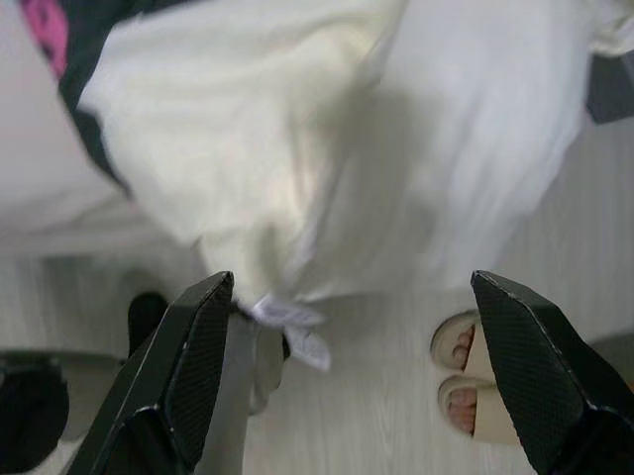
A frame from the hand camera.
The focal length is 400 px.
proximity winner pixel (x=539, y=70) vs pixel (x=296, y=413) - pixel (x=539, y=70)
farther-by pixel (x=447, y=205) vs pixel (x=210, y=104) - 0.086m
greater camera distance (pixel (x=543, y=16), pixel (x=223, y=22)) - pixel (x=543, y=16)
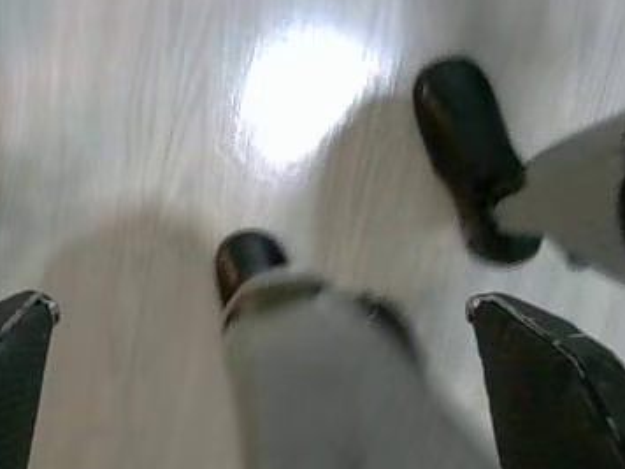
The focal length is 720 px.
proximity winner pixel (x=620, y=399) vs pixel (x=158, y=37) - pixel (x=620, y=399)
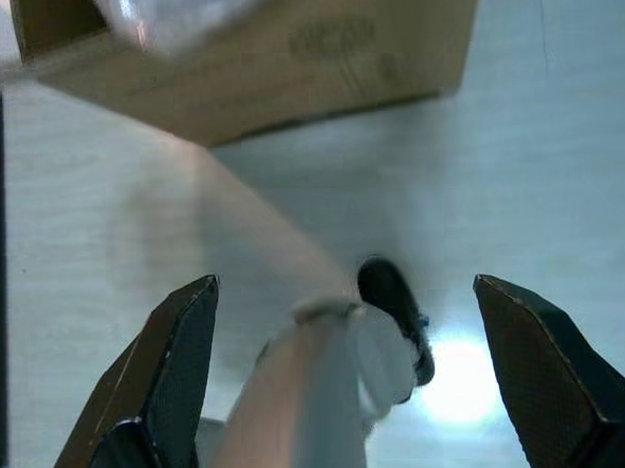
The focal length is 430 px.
proximity winner pixel (x=259, y=456) vs pixel (x=495, y=165) - pixel (x=259, y=456)
